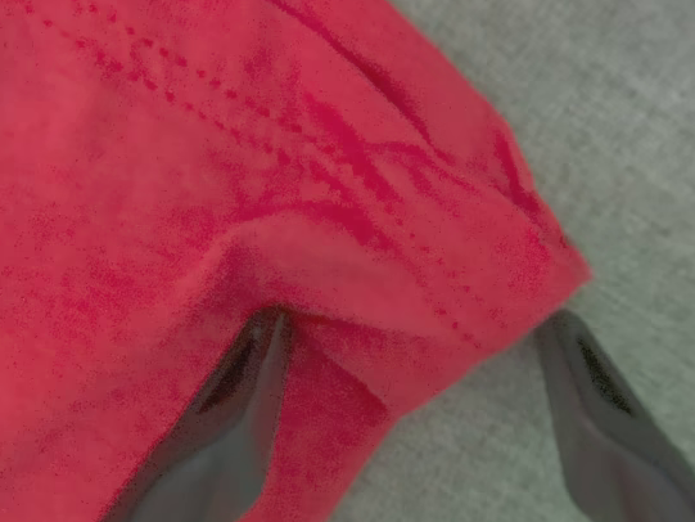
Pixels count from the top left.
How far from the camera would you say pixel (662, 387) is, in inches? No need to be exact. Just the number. 4
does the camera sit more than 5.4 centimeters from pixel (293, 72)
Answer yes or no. Yes.
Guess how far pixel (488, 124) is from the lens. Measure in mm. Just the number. 89
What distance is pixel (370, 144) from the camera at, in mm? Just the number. 89
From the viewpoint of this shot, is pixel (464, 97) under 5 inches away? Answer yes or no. Yes.
